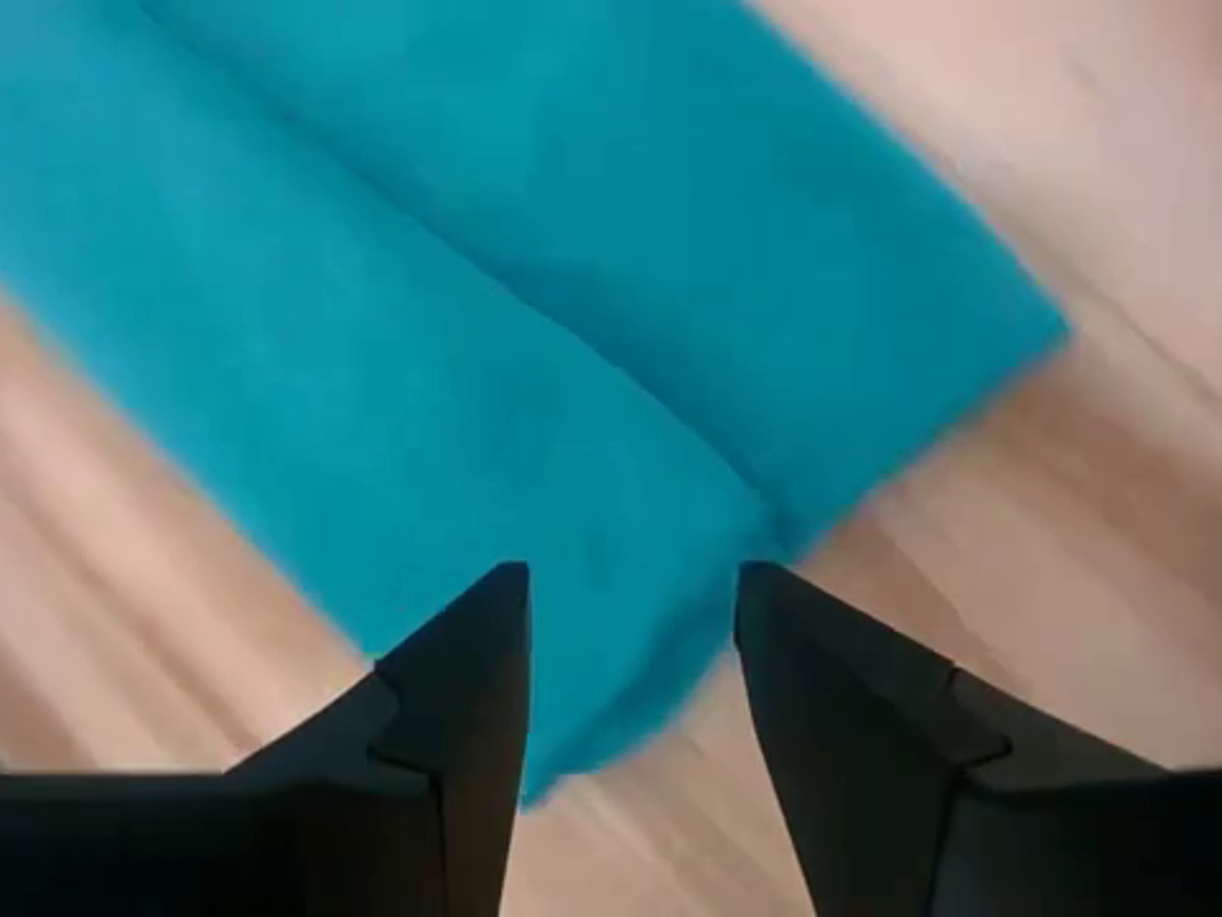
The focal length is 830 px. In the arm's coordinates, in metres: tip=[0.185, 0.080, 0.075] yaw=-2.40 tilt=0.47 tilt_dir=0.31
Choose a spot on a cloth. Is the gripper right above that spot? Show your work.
Cloth: pixel (467, 304)
Spot straight below the gripper: (766, 487)
Error right in the picture: about -0.075 m
Error up in the picture: about 0.040 m
Picture right, in the arm's axes = (cos(yaw), sin(yaw)) = (cos(-2.40), sin(-2.40)) = (-0.737, -0.675)
Picture up, in the arm's axes = (-sin(yaw), cos(yaw)) = (0.675, -0.737)
Move = error right * picture right + error up * picture up = -0.075 * (-0.737, -0.675) + 0.040 * (0.675, -0.737) = (0.082, 0.021) m
New position = tip + move = (0.185, 0.080) + (0.082, 0.021) = (0.267, 0.101) m
Distance to move = sqrt(0.082^2 + 0.021^2) = 0.085 m
Lined up (within 0.02 m)? 0.085 >= 0.02, so no
